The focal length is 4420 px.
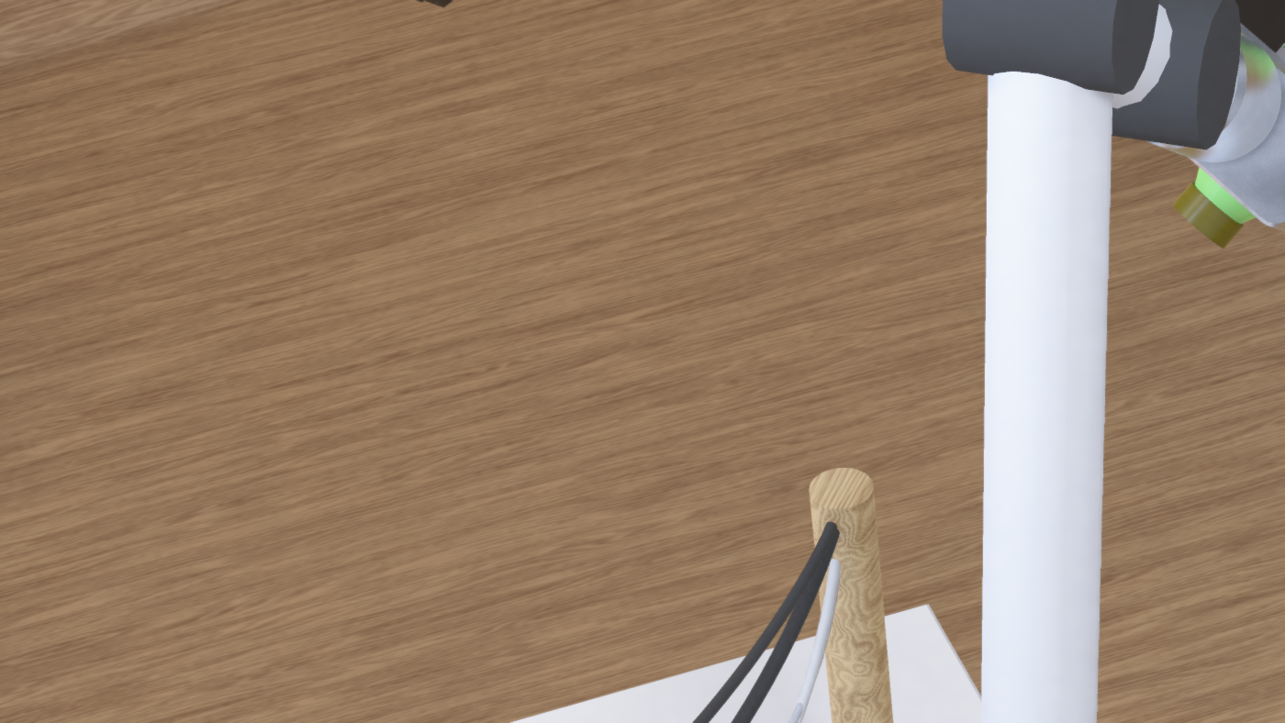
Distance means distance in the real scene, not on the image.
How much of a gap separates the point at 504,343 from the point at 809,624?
0.469 m

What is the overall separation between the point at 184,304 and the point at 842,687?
76.49 inches

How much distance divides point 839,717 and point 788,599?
132 millimetres

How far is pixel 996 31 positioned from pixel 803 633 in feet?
6.433

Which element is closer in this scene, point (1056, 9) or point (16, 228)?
point (1056, 9)

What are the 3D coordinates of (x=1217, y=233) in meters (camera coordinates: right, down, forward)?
(0.252, -0.056, 1.935)

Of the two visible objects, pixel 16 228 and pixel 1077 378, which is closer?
pixel 1077 378

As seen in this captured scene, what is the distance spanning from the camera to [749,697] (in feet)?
6.306

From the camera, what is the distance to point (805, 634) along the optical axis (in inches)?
137.27

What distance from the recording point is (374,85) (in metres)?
4.156

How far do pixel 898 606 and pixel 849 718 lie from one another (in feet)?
4.755

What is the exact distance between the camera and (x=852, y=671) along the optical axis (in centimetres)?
203.7

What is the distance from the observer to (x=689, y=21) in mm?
4190

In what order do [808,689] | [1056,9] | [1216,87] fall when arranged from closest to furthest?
[1056,9] < [1216,87] < [808,689]

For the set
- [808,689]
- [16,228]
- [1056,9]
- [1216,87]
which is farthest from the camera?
[16,228]

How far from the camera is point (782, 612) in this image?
1.938 m

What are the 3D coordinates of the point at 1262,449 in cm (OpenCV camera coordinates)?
(50.7, 7.2, 361.1)

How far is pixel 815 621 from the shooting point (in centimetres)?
349.7

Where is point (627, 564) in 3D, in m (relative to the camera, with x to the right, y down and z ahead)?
(-0.012, 0.164, 3.574)

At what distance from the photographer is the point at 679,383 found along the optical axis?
3754mm

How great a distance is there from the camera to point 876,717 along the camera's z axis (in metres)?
2.057
